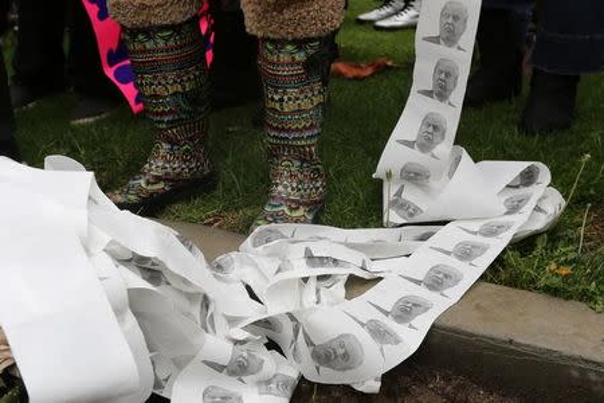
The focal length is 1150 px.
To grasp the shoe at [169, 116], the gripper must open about 10.4cm.
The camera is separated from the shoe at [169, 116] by 191.7cm.
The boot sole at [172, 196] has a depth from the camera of 198.4cm.
